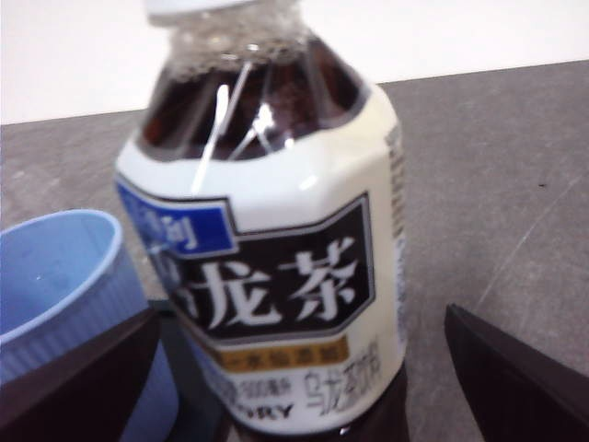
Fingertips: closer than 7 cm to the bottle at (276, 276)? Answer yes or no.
Yes

